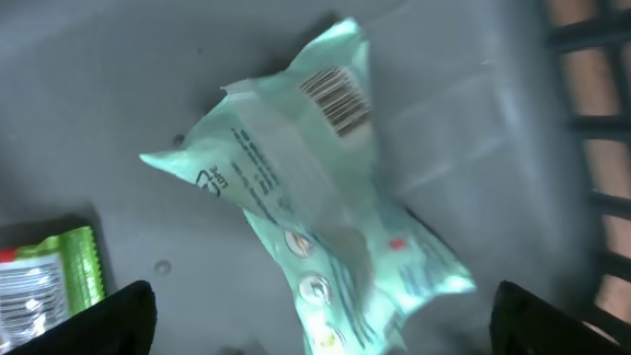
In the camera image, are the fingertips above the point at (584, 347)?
yes
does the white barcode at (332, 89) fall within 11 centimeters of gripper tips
yes
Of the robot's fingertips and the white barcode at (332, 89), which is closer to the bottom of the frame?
the robot's fingertips
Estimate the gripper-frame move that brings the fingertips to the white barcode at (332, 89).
0.6 centimeters right, 4.5 centimeters up and 5.5 centimeters forward
